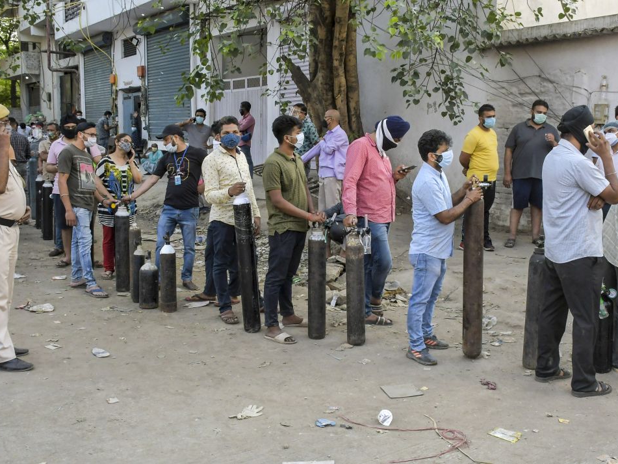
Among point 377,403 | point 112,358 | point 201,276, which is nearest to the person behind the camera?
point 377,403

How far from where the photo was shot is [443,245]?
16.4ft

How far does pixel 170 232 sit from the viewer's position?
714cm

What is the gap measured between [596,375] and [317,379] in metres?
2.07

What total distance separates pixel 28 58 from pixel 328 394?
28.0m

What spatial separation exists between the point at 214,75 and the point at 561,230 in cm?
665

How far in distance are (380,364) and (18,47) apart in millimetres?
27933

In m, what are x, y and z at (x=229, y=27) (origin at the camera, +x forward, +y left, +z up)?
(15.10, 1.84, 4.71)

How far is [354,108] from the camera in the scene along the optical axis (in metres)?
10.7

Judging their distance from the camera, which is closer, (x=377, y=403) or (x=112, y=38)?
(x=377, y=403)

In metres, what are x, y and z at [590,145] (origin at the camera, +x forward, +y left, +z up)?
(4.15, -1.81, 0.56)

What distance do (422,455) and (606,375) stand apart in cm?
194

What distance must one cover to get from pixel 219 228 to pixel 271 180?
0.98 m

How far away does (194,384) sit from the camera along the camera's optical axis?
4.74 metres

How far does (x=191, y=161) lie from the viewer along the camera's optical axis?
704cm

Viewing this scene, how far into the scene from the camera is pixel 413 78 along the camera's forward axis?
940 centimetres

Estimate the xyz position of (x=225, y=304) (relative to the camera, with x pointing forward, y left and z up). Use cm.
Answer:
(635, 81, -70)

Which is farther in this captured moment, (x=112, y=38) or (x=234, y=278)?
(x=112, y=38)

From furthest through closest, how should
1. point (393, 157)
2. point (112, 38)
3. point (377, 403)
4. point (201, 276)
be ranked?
point (112, 38)
point (393, 157)
point (201, 276)
point (377, 403)

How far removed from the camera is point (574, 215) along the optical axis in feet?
13.8

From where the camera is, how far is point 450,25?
10494 mm

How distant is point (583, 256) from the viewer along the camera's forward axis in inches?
166

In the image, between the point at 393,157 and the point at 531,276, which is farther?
the point at 393,157
